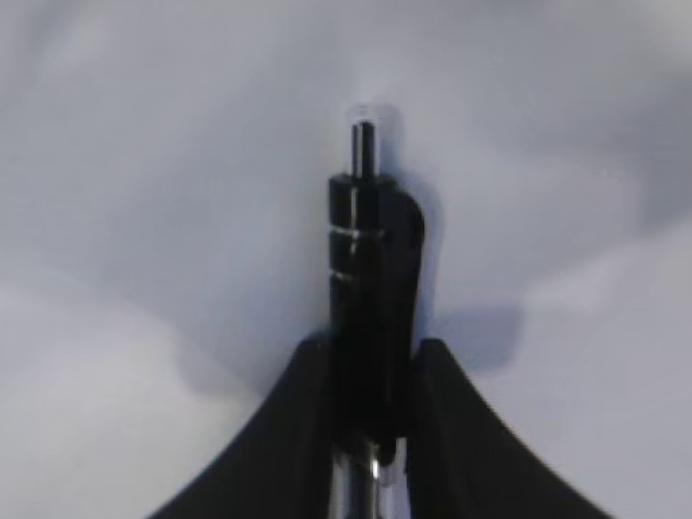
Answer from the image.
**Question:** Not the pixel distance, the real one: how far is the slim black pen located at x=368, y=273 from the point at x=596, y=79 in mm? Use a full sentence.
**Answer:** The point at x=596, y=79 lies at a distance from the slim black pen located at x=368, y=273 of about 52 mm.

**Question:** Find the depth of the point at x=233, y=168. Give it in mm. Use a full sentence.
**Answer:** From where the picture was taken, the point at x=233, y=168 is about 114 mm away.

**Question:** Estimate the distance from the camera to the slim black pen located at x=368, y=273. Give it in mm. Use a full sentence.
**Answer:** Along the camera's viewing axis, the slim black pen located at x=368, y=273 is 107 mm out.

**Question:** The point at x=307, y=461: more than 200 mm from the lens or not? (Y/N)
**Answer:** N

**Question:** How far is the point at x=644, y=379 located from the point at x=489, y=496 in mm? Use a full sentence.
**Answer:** The real-world distance between the point at x=644, y=379 and the point at x=489, y=496 is approximately 71 mm.

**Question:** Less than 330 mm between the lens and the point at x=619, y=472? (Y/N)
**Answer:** Y

